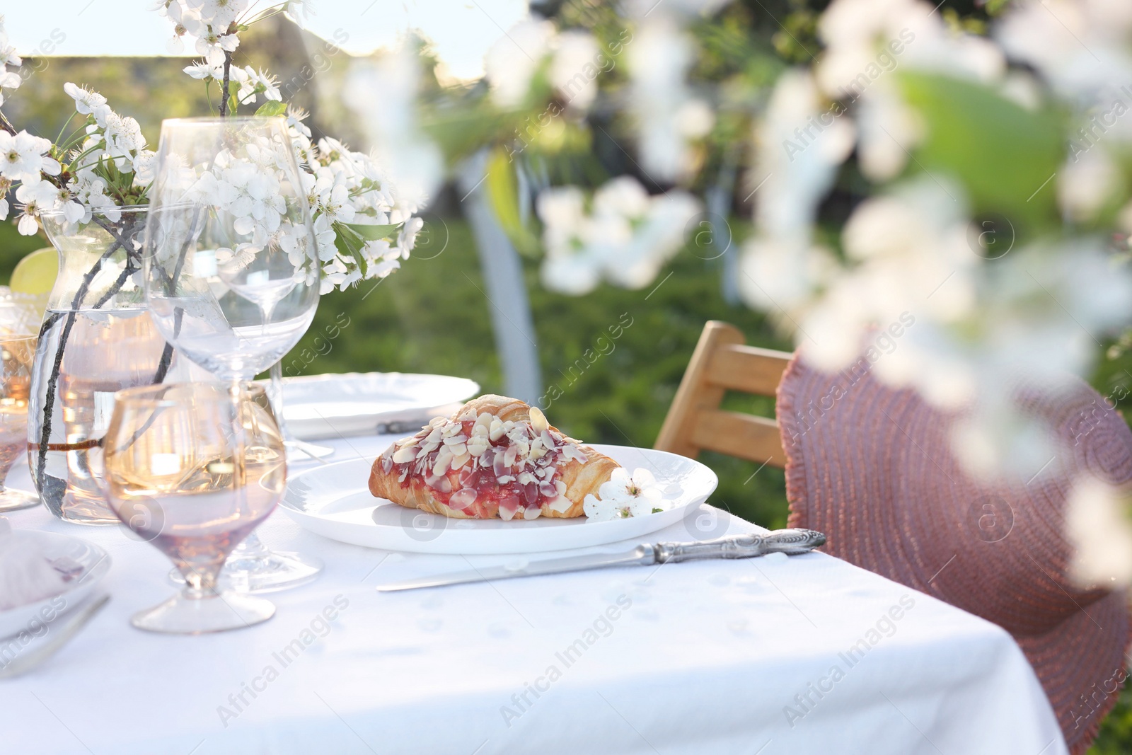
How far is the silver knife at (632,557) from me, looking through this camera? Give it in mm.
722 mm, roughly.
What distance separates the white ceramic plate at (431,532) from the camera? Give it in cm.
Estimated at 74 cm.
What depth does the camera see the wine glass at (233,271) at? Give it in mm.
Maybe 721 mm.
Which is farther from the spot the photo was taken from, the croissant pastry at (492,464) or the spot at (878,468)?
The spot at (878,468) is the more distant one.
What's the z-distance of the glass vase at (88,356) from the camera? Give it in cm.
81 cm or so.
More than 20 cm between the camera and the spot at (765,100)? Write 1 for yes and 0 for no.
1
